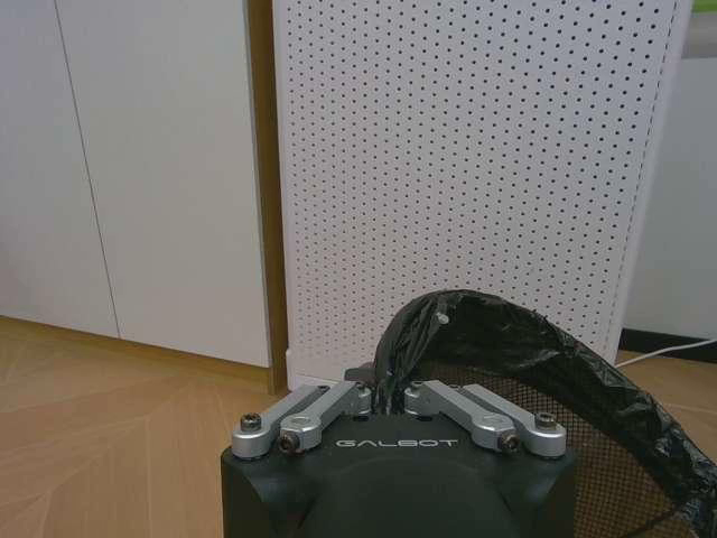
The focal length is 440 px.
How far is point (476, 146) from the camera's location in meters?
0.62

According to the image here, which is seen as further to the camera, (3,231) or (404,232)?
(3,231)

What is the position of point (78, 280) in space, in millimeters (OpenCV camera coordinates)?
(-655, 9, 1019)

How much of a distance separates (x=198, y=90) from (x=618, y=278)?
0.74 metres

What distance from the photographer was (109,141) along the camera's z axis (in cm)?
86.5

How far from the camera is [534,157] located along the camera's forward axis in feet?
1.97

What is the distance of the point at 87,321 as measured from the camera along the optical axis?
1.05m

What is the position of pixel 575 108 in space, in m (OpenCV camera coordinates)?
(0.279, -0.219, 0.568)

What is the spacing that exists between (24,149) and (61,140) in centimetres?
11.4

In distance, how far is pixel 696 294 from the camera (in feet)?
3.46

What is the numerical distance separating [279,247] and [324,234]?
0.443 ft

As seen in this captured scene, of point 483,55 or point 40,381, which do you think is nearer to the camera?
point 483,55

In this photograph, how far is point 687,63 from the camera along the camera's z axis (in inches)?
36.43

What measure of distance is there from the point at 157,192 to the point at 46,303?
49.2 centimetres

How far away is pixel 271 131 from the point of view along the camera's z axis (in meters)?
0.78

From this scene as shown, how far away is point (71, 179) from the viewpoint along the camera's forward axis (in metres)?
0.93

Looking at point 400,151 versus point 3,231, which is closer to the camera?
point 400,151
